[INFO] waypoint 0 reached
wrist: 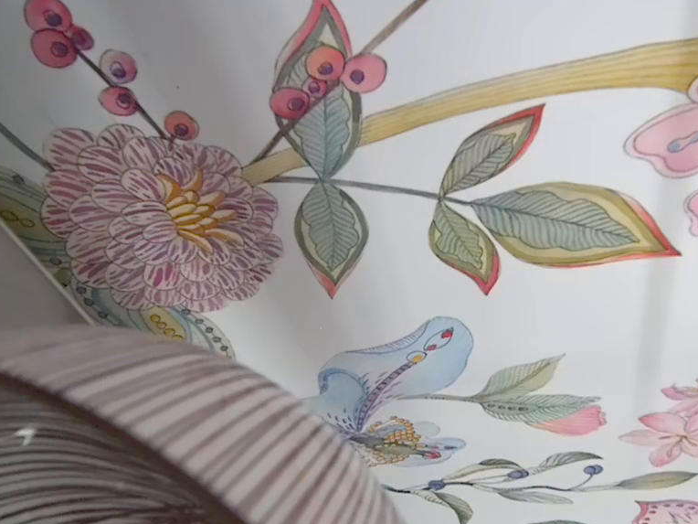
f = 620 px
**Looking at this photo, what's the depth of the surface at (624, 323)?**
about 26.5 cm

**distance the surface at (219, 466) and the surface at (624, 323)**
about 24.4 cm

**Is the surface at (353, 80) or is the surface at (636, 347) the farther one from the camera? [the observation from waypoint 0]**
the surface at (636, 347)

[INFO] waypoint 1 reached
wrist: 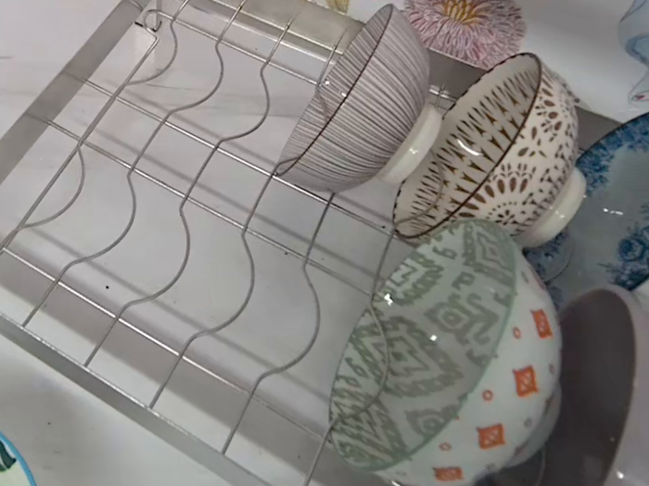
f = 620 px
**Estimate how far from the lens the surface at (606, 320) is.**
about 29.5 cm

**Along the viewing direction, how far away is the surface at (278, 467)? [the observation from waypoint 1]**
about 34.7 cm

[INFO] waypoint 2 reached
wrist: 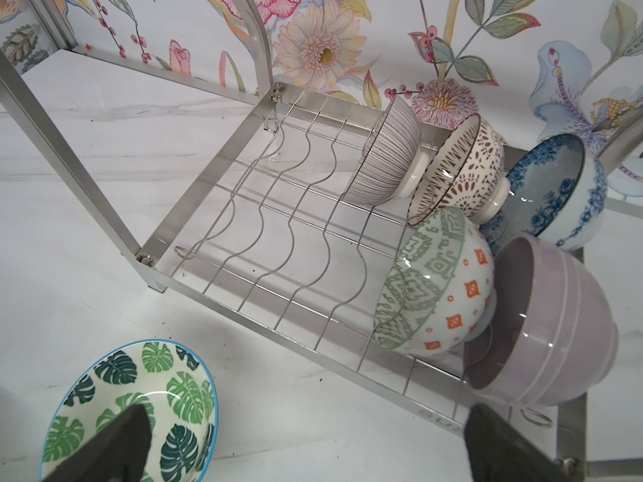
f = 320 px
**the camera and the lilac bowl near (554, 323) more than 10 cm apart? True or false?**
true

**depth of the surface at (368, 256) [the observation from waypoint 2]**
about 36.9 cm

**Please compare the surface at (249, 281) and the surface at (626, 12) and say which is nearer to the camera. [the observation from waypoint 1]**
the surface at (249, 281)

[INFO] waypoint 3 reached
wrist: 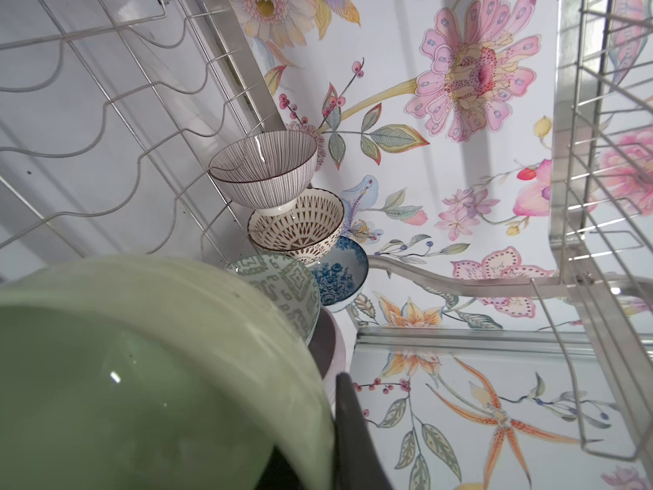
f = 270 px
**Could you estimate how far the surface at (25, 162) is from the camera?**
about 17.1 cm

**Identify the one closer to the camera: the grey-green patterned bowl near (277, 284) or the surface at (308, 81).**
the grey-green patterned bowl near (277, 284)

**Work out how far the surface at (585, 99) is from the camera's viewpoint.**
about 22.4 cm

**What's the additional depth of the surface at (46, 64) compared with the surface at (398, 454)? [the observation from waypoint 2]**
about 28.5 cm

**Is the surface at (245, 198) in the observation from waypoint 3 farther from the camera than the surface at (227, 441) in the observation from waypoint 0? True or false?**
true

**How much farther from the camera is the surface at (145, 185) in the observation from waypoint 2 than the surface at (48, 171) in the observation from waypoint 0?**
18.9 cm

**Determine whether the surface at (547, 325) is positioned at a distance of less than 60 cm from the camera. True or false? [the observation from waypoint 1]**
true

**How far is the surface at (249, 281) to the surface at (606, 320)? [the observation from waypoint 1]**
about 18.3 cm

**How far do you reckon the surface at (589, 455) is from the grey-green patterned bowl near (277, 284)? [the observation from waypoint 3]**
about 54.4 cm

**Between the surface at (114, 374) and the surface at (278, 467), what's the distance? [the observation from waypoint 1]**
about 9.9 cm

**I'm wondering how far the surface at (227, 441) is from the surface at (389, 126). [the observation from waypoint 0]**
about 15.5 cm

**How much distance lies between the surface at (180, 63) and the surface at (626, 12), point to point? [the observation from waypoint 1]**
about 31.2 cm

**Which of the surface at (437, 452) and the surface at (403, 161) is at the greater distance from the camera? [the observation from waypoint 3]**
the surface at (437, 452)

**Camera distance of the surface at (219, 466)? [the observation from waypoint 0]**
about 6.6 cm

